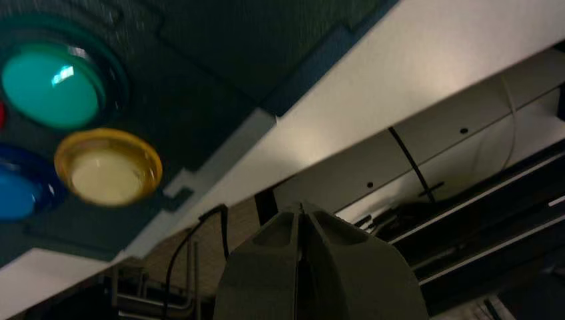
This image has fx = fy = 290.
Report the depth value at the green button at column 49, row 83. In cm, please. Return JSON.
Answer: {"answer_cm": 7.3}
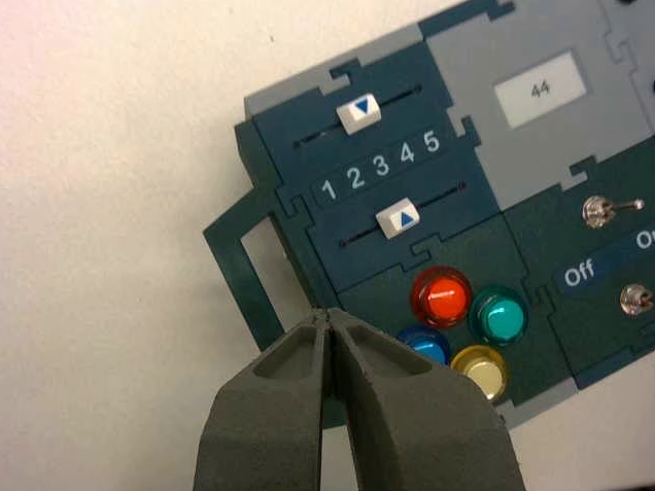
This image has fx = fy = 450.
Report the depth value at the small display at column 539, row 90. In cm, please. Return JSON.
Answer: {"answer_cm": 24.7}
